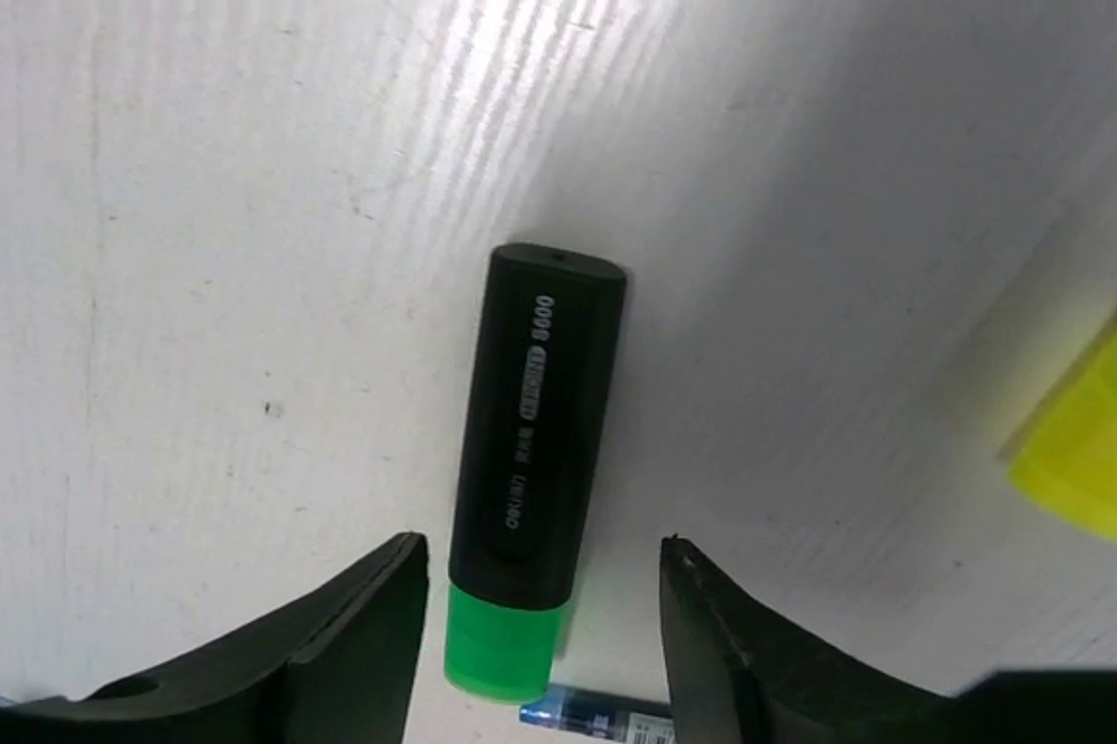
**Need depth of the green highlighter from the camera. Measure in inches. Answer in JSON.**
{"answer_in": 5.5}

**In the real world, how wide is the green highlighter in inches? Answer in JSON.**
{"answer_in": 1.0}

